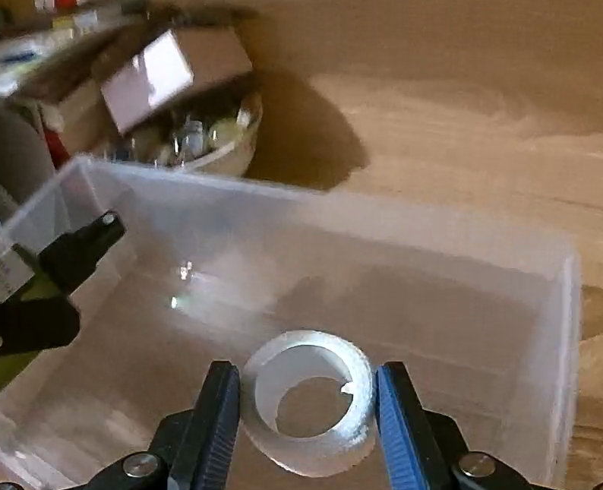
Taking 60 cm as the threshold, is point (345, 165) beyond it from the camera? No
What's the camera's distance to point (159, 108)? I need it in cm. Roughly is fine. 27 cm
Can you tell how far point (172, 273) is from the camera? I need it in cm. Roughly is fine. 28 cm
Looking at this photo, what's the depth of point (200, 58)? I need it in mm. 256 mm
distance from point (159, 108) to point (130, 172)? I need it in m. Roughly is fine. 0.06 m
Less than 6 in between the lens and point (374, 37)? No
